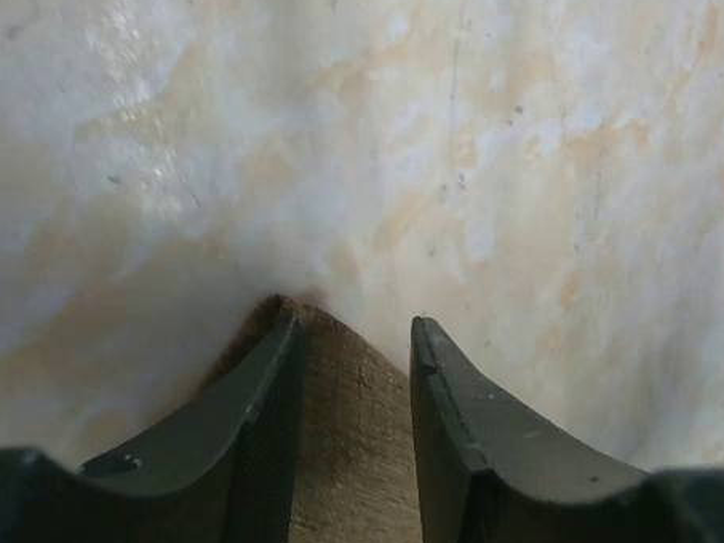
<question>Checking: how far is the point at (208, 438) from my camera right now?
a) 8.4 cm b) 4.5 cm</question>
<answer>a</answer>
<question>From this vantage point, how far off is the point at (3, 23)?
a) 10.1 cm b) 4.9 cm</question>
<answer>a</answer>
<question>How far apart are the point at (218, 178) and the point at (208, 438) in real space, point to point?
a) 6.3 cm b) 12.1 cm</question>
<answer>a</answer>
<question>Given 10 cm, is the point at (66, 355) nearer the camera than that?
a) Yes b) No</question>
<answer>b</answer>
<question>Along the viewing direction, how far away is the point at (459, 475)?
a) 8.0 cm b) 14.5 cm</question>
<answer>a</answer>
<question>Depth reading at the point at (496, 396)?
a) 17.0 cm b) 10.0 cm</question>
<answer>b</answer>
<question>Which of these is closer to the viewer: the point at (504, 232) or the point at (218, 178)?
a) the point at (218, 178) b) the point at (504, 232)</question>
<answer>a</answer>
